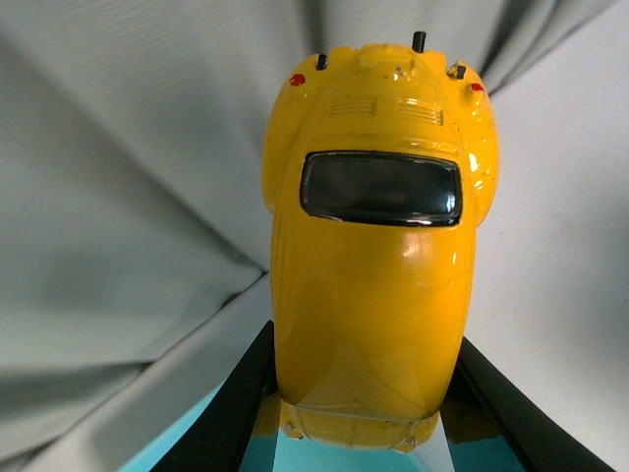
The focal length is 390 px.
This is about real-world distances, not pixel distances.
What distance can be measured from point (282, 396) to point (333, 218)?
0.125 ft

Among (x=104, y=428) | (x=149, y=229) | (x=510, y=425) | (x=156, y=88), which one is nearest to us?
(x=510, y=425)

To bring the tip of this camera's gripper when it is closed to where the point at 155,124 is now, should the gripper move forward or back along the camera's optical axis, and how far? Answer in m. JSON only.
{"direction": "forward", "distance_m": 0.043}

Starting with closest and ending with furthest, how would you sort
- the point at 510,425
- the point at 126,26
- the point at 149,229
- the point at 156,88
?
1. the point at 510,425
2. the point at 126,26
3. the point at 156,88
4. the point at 149,229

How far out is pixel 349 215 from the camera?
0.065 metres

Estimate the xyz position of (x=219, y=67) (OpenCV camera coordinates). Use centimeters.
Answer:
(-3.5, -6.4, 14.4)

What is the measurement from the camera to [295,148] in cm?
7.2

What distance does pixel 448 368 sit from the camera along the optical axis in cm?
7.4

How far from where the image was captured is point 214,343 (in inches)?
14.53

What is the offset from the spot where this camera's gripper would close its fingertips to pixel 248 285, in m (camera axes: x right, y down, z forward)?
(-0.071, 0.020, 0.270)

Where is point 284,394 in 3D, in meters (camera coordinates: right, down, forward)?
(-0.006, 0.030, 0.077)

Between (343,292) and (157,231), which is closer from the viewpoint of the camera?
(343,292)

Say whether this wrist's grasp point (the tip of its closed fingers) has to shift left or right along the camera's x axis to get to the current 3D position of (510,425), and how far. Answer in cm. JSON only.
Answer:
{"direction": "right", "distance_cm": 2.4}

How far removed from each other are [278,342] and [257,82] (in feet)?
0.410

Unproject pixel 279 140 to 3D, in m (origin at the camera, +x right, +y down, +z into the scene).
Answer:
(-0.007, -0.020, 0.076)

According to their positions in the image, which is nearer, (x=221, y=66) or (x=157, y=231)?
(x=221, y=66)

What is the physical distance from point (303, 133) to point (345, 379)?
1.81 inches

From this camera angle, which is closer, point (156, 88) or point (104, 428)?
point (156, 88)

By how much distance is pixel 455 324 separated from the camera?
0.071 metres

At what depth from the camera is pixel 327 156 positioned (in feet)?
0.222

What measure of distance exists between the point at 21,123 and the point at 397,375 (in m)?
0.127

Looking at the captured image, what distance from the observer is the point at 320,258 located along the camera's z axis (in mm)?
67

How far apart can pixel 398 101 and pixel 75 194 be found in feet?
0.439

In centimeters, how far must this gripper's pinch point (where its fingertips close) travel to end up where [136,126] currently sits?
10.4

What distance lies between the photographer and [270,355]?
79 mm

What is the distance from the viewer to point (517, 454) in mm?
63

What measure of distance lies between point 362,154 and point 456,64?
0.085ft
